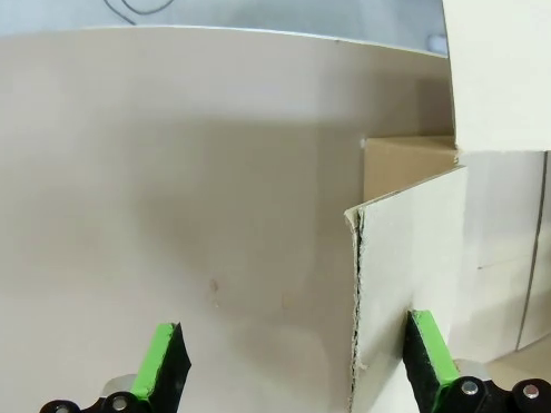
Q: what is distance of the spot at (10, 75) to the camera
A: It's about 20.4 cm away.
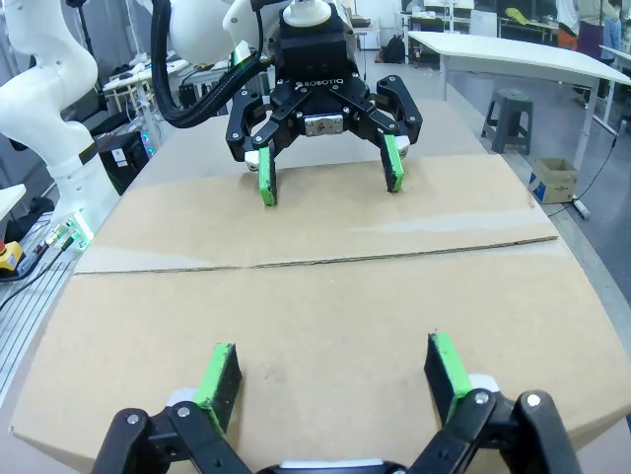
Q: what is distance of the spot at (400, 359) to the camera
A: It's about 15.5 cm away.
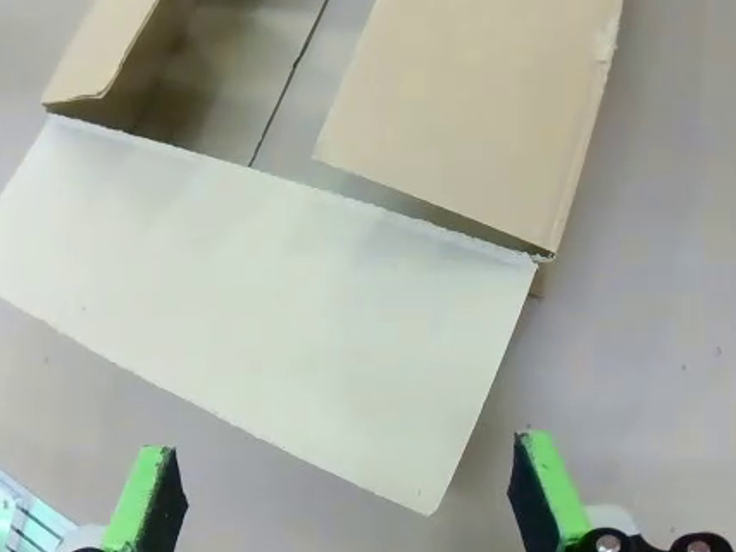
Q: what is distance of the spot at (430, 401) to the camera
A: It's about 27.8 cm away.
